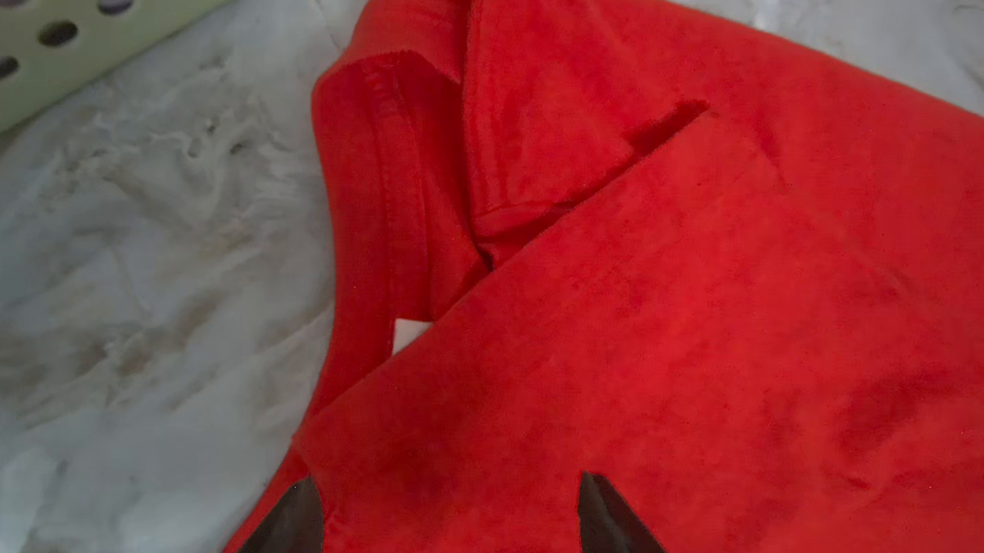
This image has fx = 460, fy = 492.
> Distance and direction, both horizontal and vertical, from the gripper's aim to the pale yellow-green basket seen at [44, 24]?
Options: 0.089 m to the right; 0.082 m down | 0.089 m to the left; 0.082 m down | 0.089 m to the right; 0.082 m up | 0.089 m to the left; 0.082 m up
0.089 m to the left; 0.082 m up
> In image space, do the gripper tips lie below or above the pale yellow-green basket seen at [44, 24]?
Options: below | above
below
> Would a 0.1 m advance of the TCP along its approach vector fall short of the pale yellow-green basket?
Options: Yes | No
No
